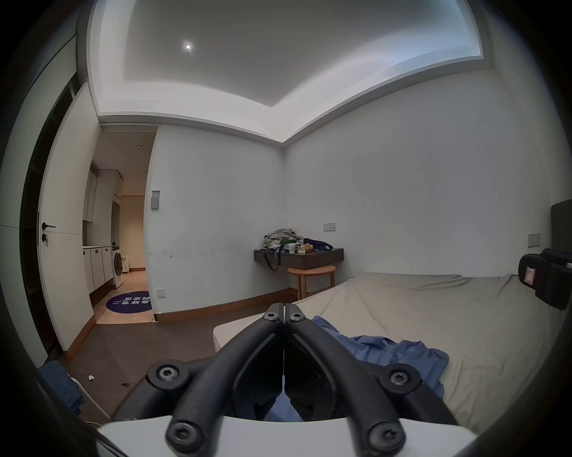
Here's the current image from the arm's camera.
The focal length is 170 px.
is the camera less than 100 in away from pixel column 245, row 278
Yes
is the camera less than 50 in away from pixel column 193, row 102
No
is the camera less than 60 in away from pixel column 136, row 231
No
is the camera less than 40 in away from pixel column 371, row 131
No
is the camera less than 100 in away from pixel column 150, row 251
Yes
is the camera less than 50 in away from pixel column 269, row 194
No
